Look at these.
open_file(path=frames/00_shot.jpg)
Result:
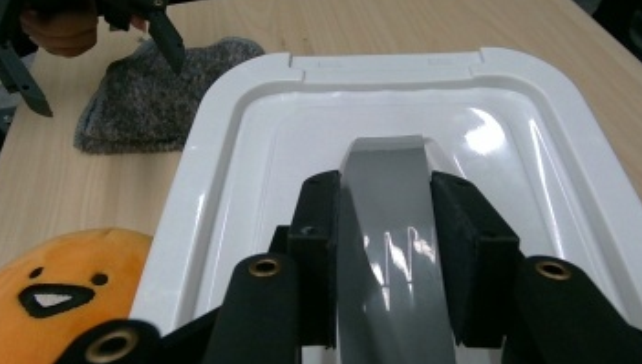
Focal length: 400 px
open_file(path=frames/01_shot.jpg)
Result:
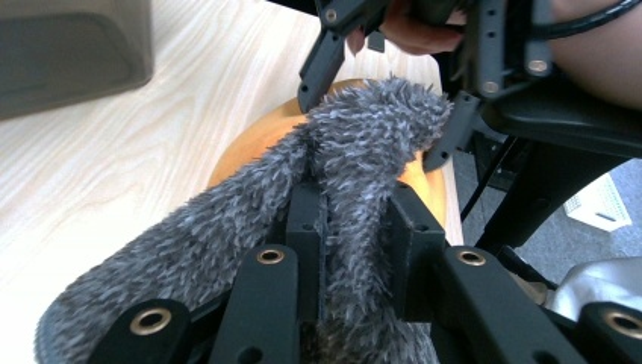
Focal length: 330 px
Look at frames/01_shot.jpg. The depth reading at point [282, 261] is 6.9 centimetres.
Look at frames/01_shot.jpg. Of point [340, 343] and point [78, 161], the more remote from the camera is point [78, 161].
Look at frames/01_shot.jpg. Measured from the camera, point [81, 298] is 8.7 centimetres away.
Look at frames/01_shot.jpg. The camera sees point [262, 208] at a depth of 10.1 centimetres.
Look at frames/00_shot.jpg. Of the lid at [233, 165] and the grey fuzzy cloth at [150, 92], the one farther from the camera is the grey fuzzy cloth.
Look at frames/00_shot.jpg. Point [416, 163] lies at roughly 10.8 centimetres from the camera.
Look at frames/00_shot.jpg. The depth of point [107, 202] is 32.1 centimetres.
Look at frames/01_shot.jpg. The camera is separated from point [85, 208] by 19.4 centimetres.
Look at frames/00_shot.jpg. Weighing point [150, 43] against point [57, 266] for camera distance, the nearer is point [57, 266].
